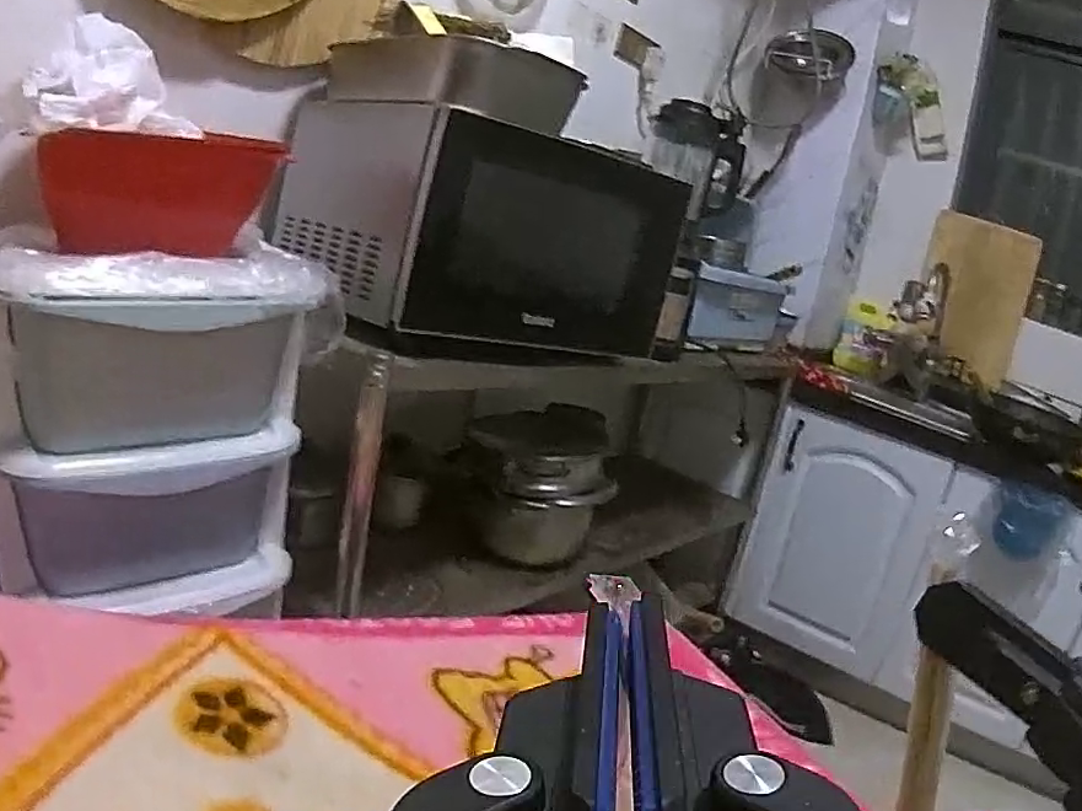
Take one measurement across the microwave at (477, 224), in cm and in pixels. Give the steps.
True size ≈ 26.3 cm
Endpoints: (450, 348), (500, 122)
Size in the image = √((500 − 450)² + (348 − 122)²) = 231 px
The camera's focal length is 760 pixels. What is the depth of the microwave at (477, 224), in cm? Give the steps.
Distance = focal length × true size ÷ size in the image = 760 × 26.3 ÷ 231 = 86.5 cm
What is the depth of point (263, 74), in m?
0.873
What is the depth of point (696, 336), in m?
1.453
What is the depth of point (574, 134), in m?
1.420
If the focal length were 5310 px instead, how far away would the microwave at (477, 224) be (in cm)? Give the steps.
Distance = focal length × true size ÷ size in the image = 5310 × 26.3 ÷ 231 = 604.6 cm
